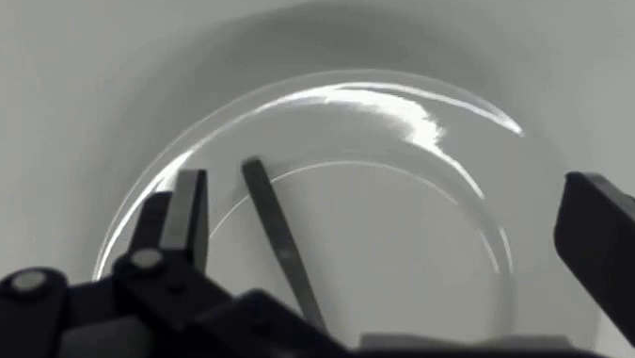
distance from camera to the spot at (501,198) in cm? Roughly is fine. 34 cm
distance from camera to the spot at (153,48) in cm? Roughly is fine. 30 cm
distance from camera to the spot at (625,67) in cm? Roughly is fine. 34 cm
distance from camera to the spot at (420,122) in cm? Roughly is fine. 32 cm
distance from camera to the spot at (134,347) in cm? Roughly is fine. 11 cm
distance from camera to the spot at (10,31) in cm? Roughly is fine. 28 cm
